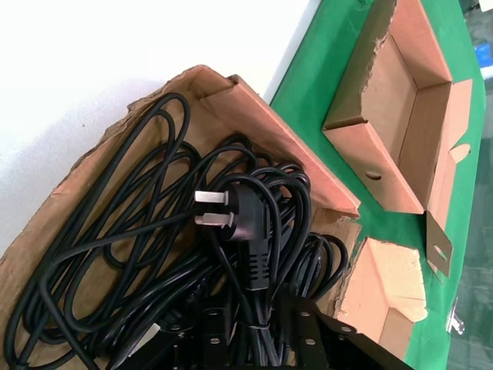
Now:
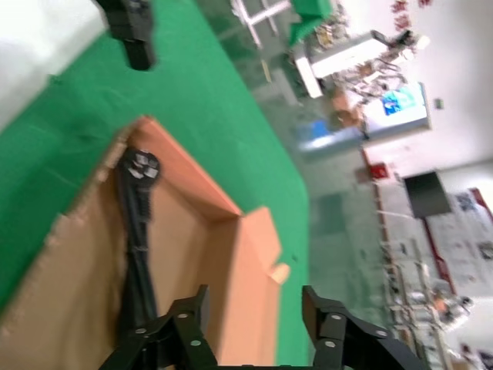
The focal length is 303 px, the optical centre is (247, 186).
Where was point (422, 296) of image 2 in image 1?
out of view
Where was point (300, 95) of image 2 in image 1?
[464, 9]
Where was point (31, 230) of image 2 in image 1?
[343, 54]
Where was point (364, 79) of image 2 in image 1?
out of view
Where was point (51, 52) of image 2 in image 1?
out of view
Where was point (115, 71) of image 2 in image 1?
out of view
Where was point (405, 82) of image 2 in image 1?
out of view
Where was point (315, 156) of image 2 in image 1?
hidden
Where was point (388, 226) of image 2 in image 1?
out of view
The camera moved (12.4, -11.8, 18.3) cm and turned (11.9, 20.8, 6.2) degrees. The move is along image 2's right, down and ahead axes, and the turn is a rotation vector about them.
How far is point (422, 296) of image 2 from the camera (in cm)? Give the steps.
Match in image 1: out of view, so can't triangulate
Depth ≈ 437.0 cm
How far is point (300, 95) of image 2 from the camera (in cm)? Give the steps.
Match in image 1: (464, 9)
Lens distortion: small
With the camera's turn undone = (464, 9) rotated by (-11.9, -20.8, -6.2) degrees = (304, 92)
Parallax in x = 304 - 300 = 4 px, too small to triangulate
Depth ≈ 419.1 cm
